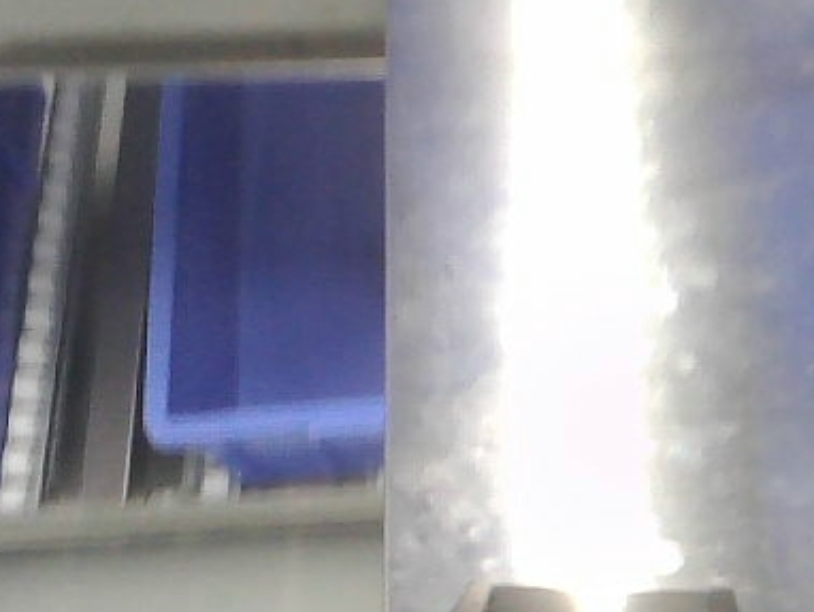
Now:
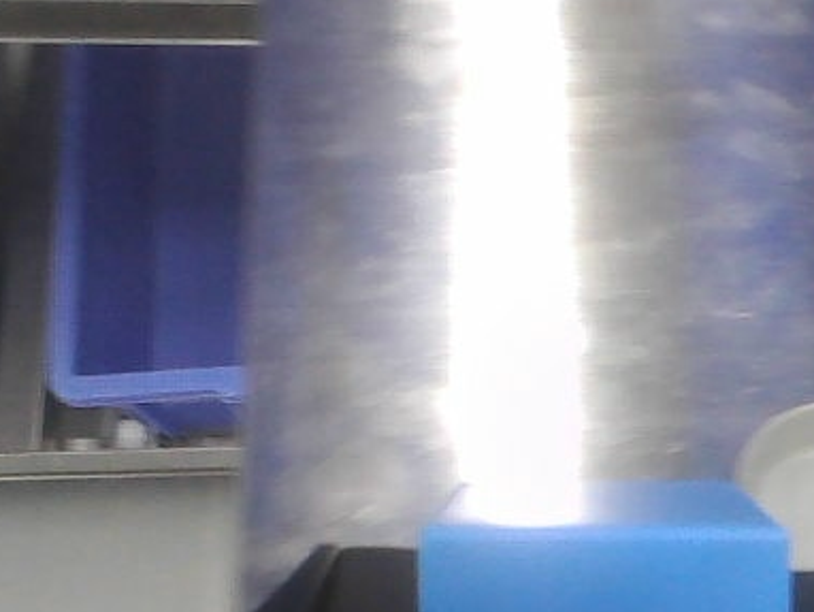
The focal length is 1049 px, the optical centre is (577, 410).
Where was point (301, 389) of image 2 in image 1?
[444, 326]
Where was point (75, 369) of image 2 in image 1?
[169, 410]
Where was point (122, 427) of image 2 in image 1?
[206, 476]
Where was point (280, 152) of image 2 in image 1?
[410, 120]
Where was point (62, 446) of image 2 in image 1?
[148, 499]
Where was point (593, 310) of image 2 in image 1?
[717, 248]
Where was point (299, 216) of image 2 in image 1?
[431, 174]
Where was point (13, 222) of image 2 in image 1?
[99, 287]
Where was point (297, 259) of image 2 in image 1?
[432, 212]
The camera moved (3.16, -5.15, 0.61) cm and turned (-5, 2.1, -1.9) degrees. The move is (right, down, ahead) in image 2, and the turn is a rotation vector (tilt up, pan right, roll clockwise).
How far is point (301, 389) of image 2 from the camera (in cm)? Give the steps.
Same point in image 1: (444, 326)
Lens distortion: small
Corrected for the turn = (444, 326) rotated by (5, -2.1, 1.9) degrees = (407, 227)
Disparity in y = 227 − 389 = -162 px
Pixels from centre = 227 − 410 = -183 px
Depth = (focal length × move down − pixels from centre × move ahead) ÷ disparity = (1049 × (-5.15) − (-183) × 0.61) ÷ (-162) = (-5402.35 − (-111.63)) ÷ (-162) = -5290.72 ÷ (-162) = 32.7 cm
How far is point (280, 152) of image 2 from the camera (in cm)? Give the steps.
Same point in image 1: (410, 120)
Lens distortion: small
Corrected for the turn = (410, 120) rotated by (5, -2.1, 1.9) degrees = (376, 10)
Disparity in y = 10 − 152 = -142 px
Pixels from centre = 10 − 410 = -400 px
Depth = (focal length × move down − pixels from centre × move ahead) ÷ disparity = (1049 × (-5.15) − (-400) × 0.61) ÷ (-142) = (-5402.35 − (-244)) ÷ (-142) = -5158.35 ÷ (-142) = 36.3 cm
